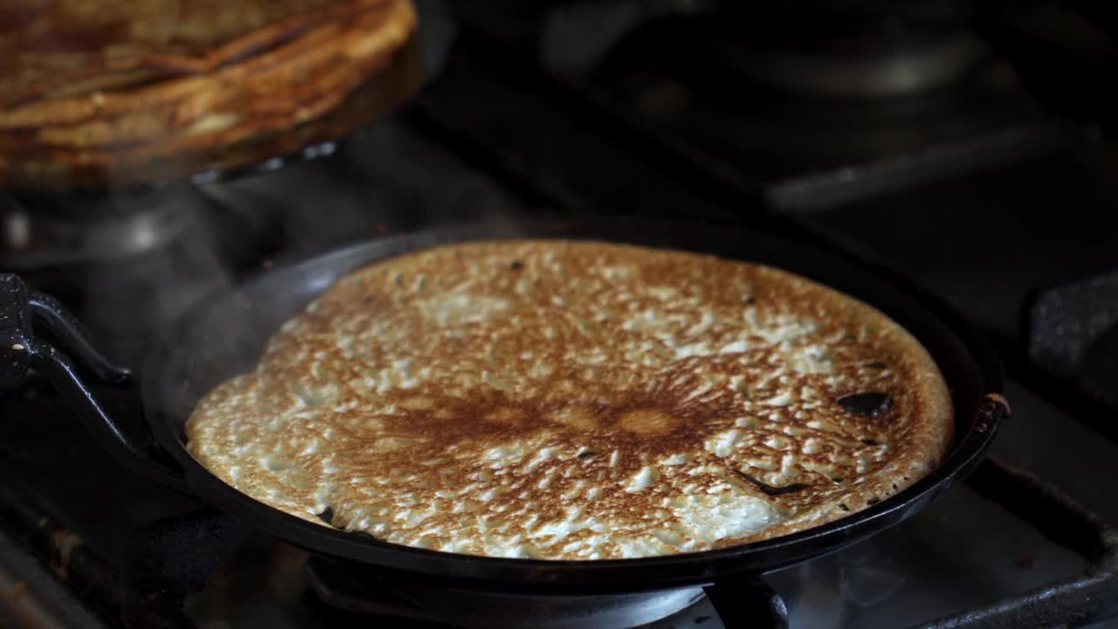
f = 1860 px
<question>length the charred spot on pancake at (769, 487) please</question>
<answer>2cm</answer>
<question>Let me know the length of the cooked crepe at (578, 403).
1. 13cm 2. 21cm</question>
<answer>2</answer>
<question>Compute the real length of the stove burner at (487, 604).
1. 10cm 2. 17cm</question>
<answer>1</answer>
